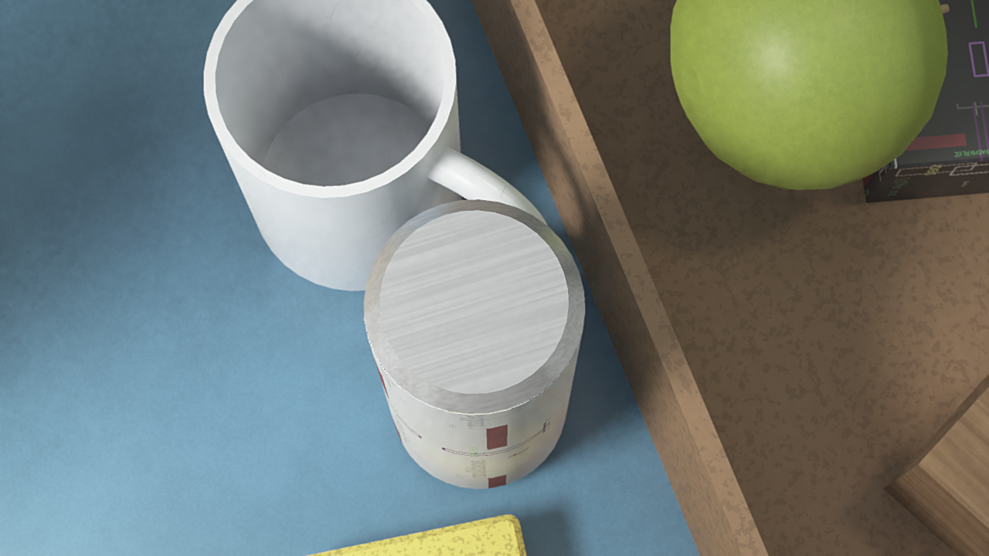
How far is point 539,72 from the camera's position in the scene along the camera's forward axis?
526 millimetres

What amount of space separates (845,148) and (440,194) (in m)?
0.115

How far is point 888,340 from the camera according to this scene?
57.8cm

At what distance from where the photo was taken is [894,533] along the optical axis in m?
0.563

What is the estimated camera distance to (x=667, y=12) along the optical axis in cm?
60.5

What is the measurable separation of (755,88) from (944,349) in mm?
125

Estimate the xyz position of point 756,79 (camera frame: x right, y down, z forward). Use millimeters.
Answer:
(70, -53, 500)

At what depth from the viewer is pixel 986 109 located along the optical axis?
0.558 metres

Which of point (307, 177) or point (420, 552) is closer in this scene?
point (420, 552)

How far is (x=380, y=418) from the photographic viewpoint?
0.575 meters

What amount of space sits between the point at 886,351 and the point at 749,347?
4.2cm

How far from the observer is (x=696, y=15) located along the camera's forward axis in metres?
0.515

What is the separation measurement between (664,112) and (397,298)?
0.178 meters

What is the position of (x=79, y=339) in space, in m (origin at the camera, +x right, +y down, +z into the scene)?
(-0.128, 0.019, 0.581)

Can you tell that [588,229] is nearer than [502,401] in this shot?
No

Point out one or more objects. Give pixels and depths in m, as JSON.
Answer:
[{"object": "mug", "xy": [341, 127], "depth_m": 0.594}]

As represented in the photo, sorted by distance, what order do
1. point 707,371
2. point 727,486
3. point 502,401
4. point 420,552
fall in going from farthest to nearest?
point 707,371 > point 420,552 > point 727,486 > point 502,401

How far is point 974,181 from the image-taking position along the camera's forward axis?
57.4cm
